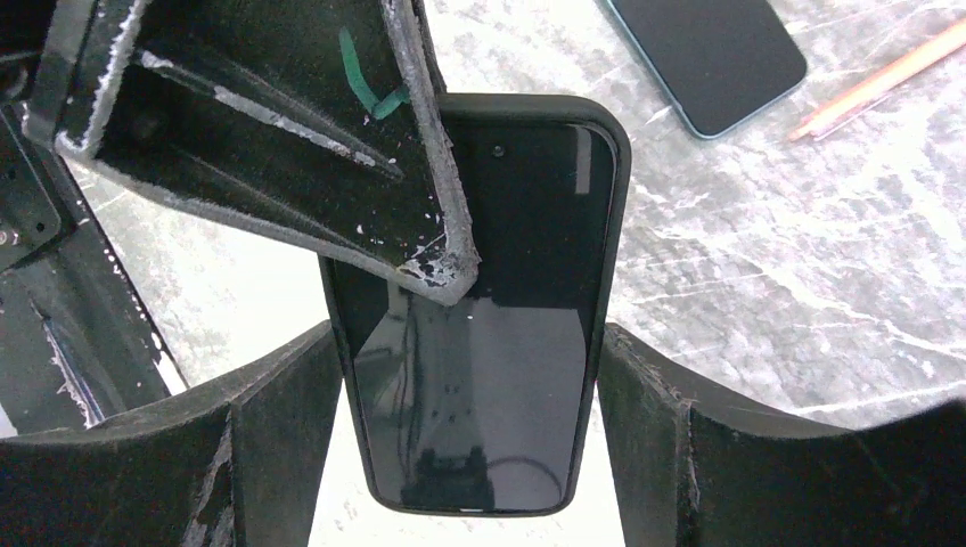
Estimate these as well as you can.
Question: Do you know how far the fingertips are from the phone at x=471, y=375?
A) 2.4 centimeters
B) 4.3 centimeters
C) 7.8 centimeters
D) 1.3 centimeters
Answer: D) 1.3 centimeters

